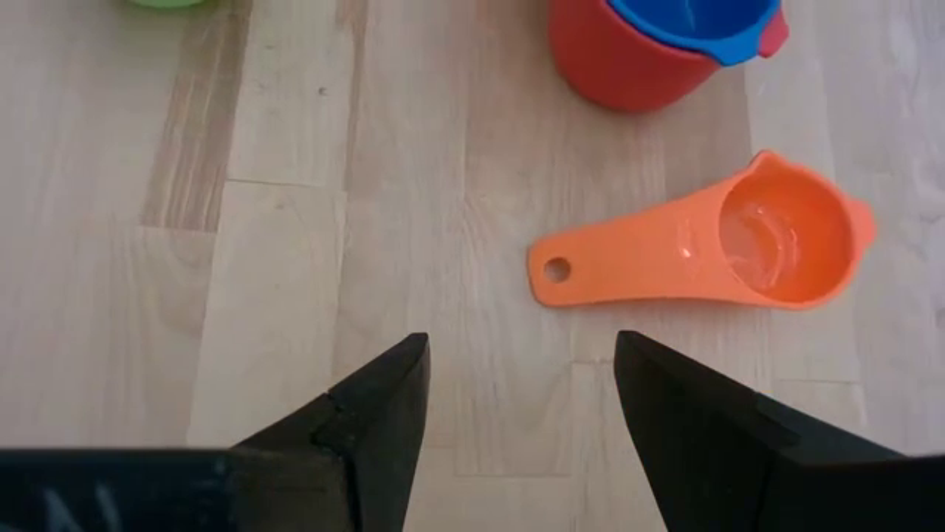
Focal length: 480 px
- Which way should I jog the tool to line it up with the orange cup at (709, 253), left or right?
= right
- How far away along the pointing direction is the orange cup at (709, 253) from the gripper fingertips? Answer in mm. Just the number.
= 77
